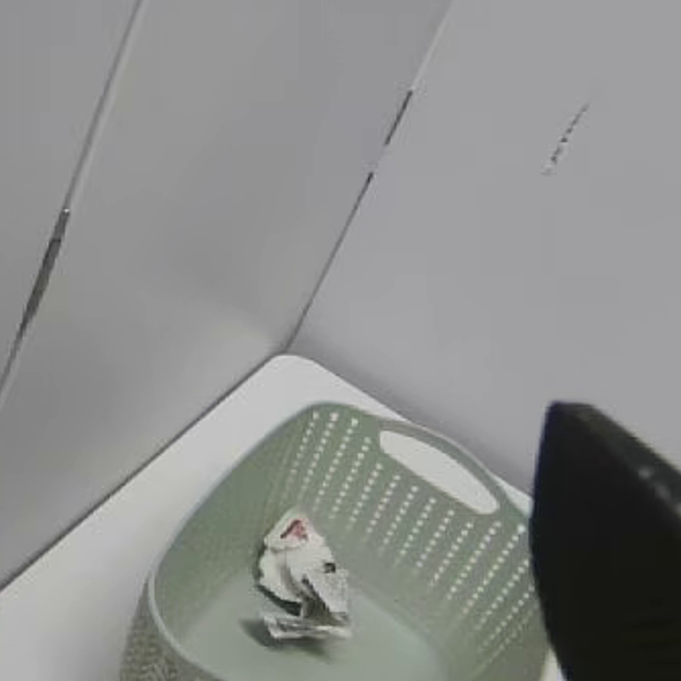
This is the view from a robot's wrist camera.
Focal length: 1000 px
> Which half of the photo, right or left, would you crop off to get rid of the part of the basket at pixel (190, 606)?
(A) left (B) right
A
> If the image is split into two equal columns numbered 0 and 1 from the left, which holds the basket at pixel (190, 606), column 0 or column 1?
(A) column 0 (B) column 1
A
